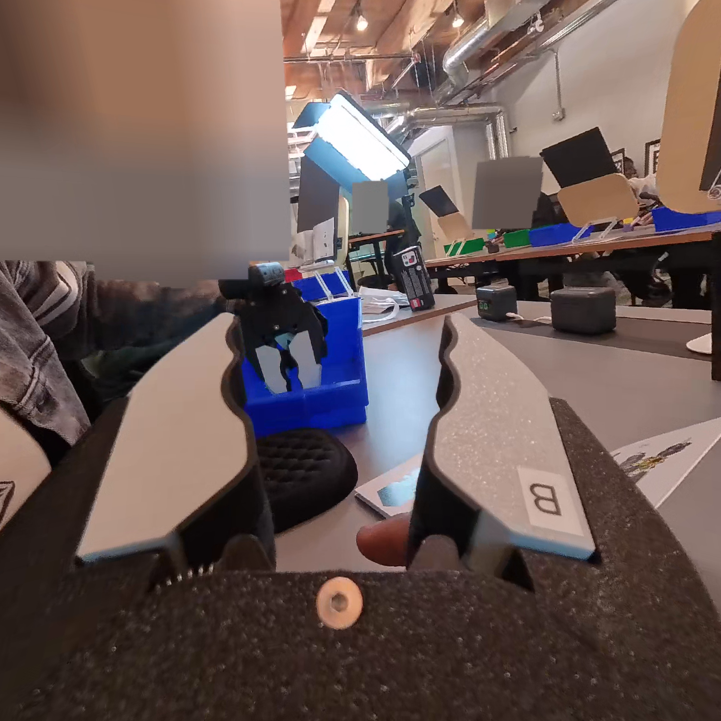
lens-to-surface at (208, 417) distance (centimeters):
8
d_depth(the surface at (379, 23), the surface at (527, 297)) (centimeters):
167
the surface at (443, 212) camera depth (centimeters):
293
